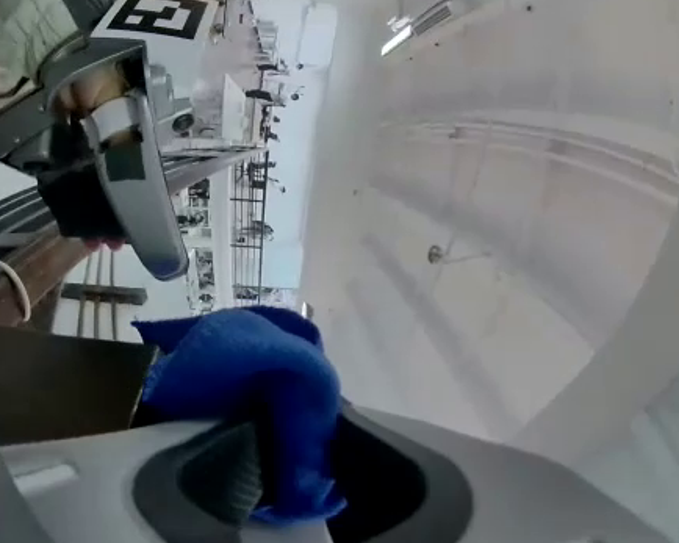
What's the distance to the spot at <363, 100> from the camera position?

521.3 centimetres.

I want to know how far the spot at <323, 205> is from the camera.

612.7 centimetres.

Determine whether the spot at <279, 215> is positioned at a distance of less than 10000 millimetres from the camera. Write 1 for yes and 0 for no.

1

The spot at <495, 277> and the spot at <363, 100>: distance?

516.8 centimetres.

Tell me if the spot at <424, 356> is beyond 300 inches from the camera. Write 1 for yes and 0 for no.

0

